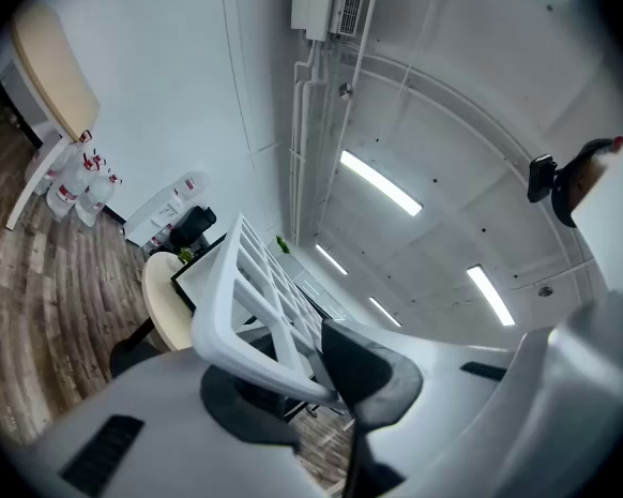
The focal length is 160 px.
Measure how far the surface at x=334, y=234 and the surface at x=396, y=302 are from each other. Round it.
3.2 meters.

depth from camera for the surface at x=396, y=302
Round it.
5.1 meters.

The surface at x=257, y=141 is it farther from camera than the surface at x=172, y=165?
Yes.

